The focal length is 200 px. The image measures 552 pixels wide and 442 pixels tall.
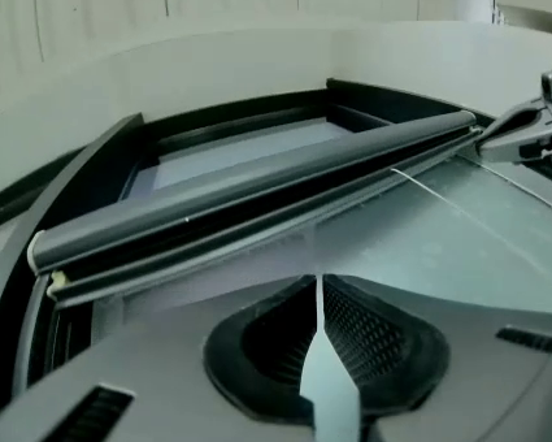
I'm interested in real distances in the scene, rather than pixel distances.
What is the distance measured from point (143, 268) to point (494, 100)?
0.742 meters

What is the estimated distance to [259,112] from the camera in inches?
29.82

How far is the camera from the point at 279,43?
621 millimetres

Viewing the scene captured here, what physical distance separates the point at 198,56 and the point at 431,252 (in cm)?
90.7

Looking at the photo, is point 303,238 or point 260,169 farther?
point 303,238

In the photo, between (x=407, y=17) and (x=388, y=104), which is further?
(x=407, y=17)

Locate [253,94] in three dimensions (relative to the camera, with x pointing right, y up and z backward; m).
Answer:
(-0.115, 0.536, -0.743)

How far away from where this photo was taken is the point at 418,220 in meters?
0.241

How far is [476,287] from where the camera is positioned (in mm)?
155

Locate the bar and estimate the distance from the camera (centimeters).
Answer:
[253, 198], 19.0 centimeters

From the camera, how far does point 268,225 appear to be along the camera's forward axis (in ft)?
0.668

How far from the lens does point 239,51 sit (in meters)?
0.606

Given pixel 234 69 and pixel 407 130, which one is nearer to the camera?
pixel 407 130

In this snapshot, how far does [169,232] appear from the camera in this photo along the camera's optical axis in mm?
174

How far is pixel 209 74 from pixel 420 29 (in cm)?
76.9

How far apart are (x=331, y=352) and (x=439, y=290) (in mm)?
135

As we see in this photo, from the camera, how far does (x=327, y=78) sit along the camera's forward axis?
2.563ft

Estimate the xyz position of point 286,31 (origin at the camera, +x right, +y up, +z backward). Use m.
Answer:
(0.004, 0.775, -0.591)
